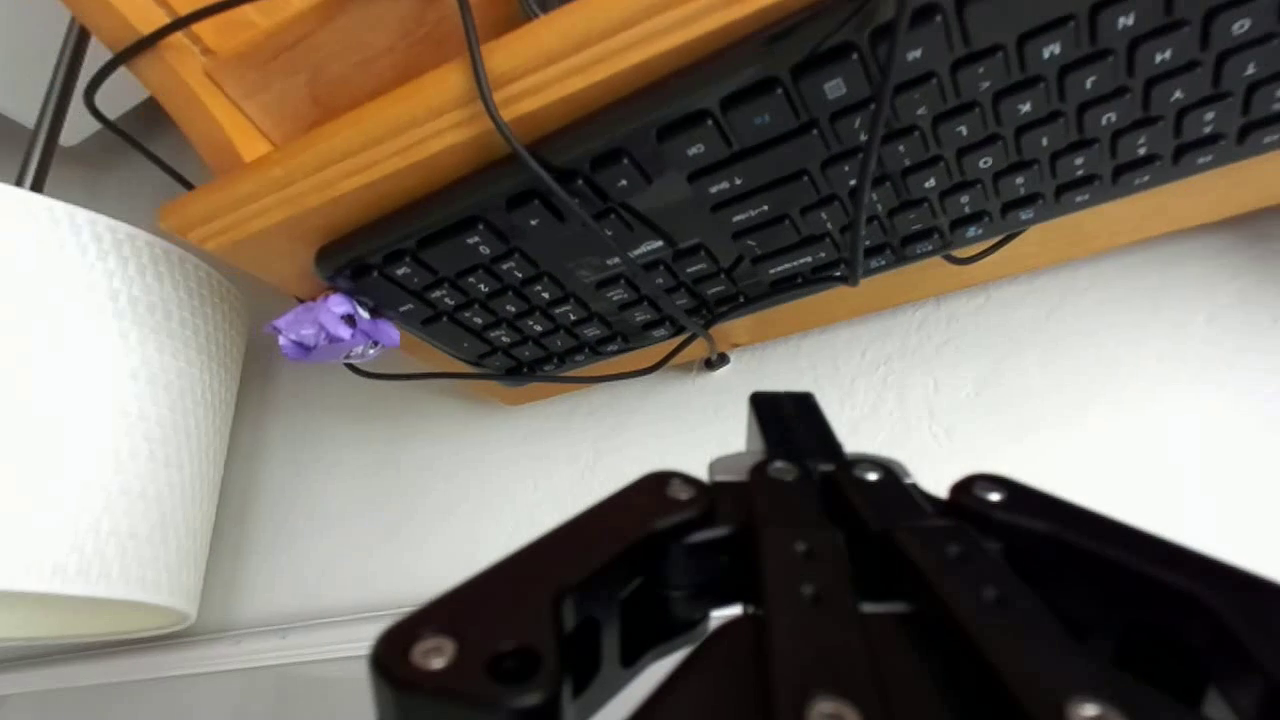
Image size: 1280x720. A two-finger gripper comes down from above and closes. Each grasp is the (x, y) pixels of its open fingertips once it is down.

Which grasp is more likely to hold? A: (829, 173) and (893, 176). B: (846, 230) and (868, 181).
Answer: A

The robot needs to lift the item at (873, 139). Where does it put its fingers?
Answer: [[820, 211], [894, 202]]

